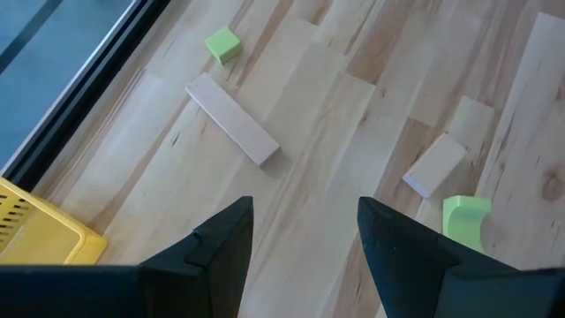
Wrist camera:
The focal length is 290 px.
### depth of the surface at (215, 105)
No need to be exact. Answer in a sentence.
Seen from the camera, the surface at (215, 105) lies at a depth of 31 centimeters.

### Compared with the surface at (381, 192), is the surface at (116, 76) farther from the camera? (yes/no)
Yes

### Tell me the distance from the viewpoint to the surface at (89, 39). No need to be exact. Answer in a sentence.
The distance from the camera to the surface at (89, 39) is 137 centimeters.

